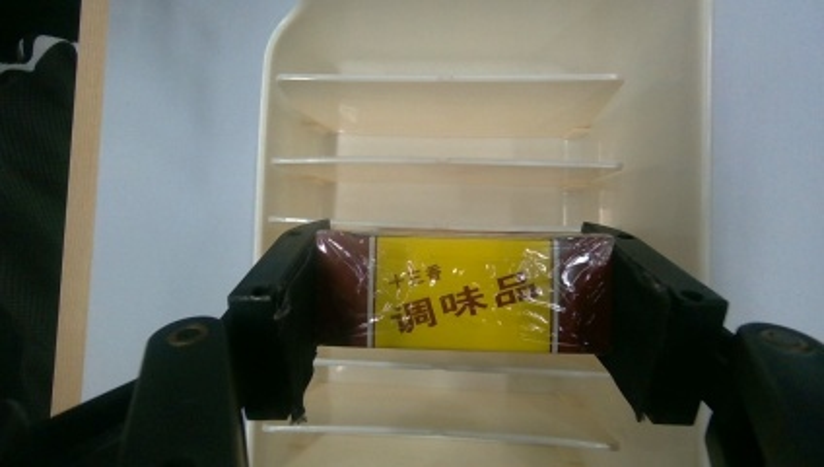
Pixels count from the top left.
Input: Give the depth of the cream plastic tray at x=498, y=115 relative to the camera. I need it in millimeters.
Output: 176 mm
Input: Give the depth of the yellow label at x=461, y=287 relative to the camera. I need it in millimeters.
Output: 76 mm
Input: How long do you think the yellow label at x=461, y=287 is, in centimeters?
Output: 3.2 cm
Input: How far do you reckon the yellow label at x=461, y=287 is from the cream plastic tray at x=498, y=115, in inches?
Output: 4.7 in
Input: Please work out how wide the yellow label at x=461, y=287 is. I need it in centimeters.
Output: 2.0 cm
